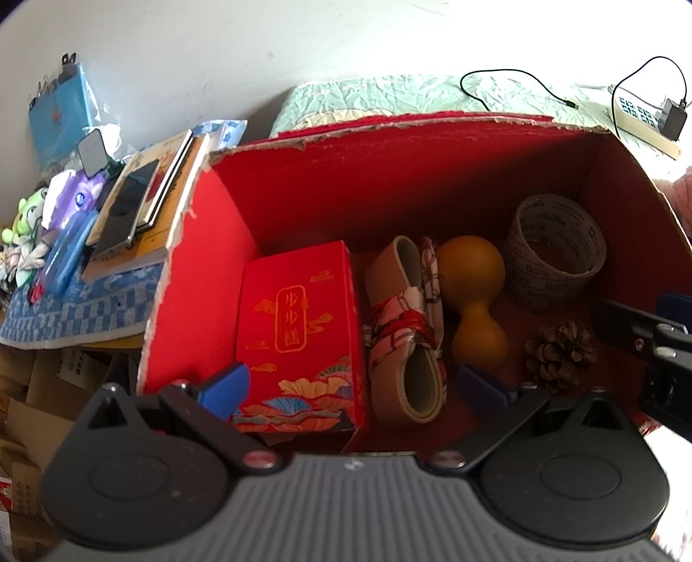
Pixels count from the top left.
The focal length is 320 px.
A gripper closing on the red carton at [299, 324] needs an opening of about 83 mm.
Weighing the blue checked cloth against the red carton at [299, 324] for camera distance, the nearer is the red carton.
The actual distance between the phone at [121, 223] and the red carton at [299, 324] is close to 311 mm.
